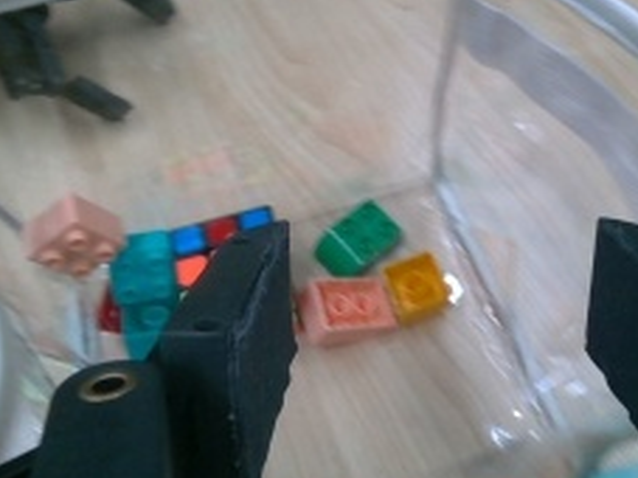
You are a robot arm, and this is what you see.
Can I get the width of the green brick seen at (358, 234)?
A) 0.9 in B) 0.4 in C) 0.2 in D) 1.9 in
D)

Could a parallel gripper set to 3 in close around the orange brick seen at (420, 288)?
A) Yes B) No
A)

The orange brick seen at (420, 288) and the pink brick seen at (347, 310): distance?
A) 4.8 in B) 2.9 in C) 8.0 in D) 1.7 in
D)

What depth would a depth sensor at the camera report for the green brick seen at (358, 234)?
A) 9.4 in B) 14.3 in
B)

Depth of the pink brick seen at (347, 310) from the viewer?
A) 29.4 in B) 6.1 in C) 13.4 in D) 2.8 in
C)

